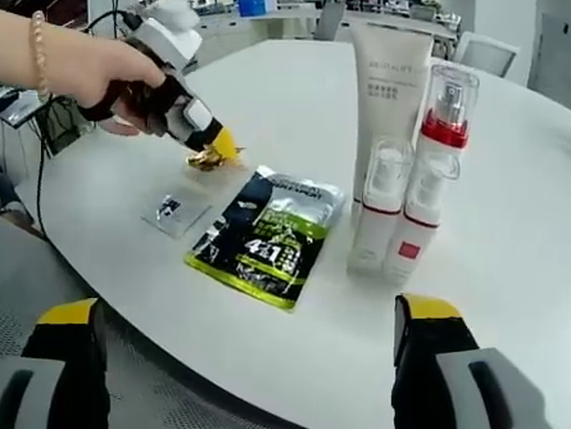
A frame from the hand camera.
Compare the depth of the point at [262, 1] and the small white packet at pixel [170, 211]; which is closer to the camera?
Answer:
The small white packet at pixel [170, 211].
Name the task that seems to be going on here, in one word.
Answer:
Sorting
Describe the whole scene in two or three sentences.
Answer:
A white table with a curved edge holds a few flat packets and a group of upright bottles and a tube. At the left, a person wearing a beaded bracelet holds a gripper with a yellow tip near a small gold-colored item. Chairs and other office furniture are visible in the background.
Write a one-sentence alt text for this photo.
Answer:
A hand holds a yellow-tipped gripper over a white table with packets and cosmetic bottles on it.
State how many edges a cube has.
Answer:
12 edges
